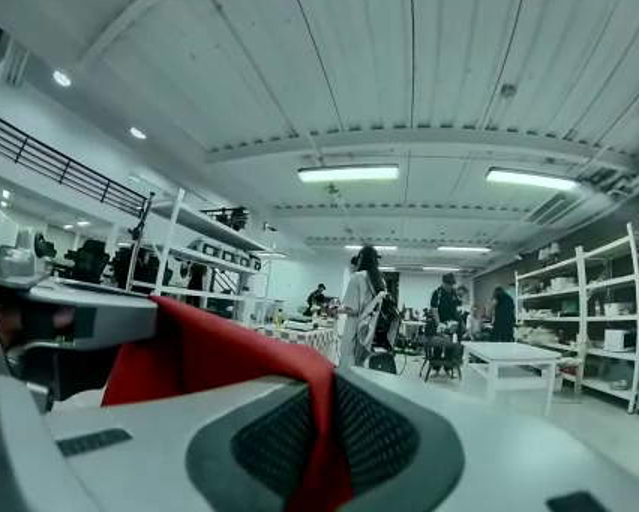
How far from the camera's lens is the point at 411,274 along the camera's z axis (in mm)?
6269

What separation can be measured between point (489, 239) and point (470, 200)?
1.992 meters

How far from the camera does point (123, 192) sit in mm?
6375

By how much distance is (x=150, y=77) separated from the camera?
170.8 cm

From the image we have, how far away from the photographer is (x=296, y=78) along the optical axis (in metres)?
1.806

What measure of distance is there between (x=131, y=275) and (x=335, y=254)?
4.642m

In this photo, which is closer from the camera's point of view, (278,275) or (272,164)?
(272,164)

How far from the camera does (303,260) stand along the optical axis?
6.114 meters

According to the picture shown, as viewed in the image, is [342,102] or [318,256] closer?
[342,102]

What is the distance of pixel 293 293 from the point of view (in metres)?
6.029

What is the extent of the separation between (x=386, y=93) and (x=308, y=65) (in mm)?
794

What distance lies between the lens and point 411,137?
2.192 m

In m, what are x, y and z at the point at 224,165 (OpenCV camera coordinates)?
(-1.604, -1.494, 3.461)

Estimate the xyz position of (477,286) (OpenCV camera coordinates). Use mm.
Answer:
(4555, 900, 5637)

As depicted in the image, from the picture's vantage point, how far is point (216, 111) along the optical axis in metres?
2.282

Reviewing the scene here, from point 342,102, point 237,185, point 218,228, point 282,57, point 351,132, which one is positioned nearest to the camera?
point 282,57

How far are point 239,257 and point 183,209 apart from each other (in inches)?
50.61

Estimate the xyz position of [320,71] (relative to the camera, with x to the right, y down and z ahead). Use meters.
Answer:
(-0.009, -1.686, 1.700)

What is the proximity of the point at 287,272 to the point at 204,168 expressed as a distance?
351.1 cm

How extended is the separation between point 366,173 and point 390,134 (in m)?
0.538

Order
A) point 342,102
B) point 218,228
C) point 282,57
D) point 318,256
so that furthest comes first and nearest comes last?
1. point 318,256
2. point 218,228
3. point 342,102
4. point 282,57

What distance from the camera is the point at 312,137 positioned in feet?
8.410

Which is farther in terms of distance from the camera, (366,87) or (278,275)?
(278,275)
